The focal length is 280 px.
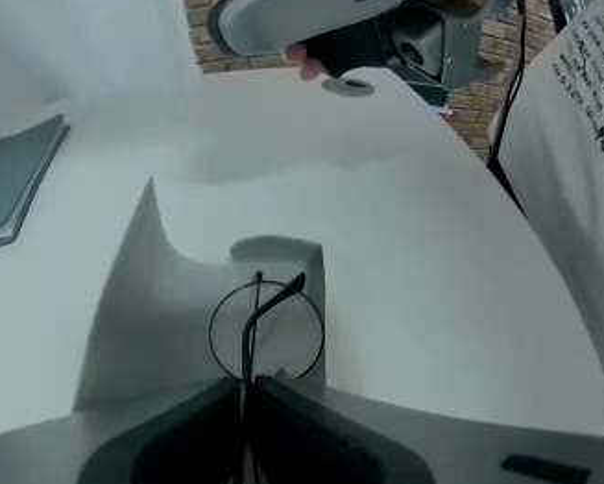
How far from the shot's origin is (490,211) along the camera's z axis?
0.691 feet

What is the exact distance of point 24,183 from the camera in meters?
0.182

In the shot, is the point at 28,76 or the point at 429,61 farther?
the point at 28,76

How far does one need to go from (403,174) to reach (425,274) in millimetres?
98

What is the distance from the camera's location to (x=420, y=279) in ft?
0.545

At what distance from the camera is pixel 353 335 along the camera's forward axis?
0.465ft

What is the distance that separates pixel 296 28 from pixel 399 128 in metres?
0.208

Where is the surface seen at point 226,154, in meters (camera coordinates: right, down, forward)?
(-0.066, -0.079, 0.236)

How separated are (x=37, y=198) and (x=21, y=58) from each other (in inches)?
15.10

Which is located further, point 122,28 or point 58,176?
point 122,28

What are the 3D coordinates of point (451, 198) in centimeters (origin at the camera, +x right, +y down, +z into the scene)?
(12.0, -3.4, 21.6)

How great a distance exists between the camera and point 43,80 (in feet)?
1.138

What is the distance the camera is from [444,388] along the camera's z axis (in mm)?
127

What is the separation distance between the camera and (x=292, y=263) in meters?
0.173

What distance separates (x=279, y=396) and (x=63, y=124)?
413 millimetres

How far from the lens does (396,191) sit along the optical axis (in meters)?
0.216

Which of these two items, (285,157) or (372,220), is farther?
(285,157)

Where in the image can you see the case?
[198, 309]
